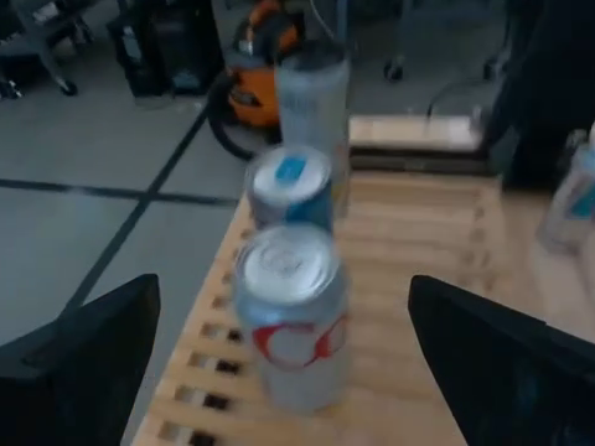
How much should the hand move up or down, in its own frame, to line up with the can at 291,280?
Down 3.8 cm.
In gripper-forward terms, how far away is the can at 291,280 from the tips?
Roughly 8.2 cm.
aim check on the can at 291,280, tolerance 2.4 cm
No.
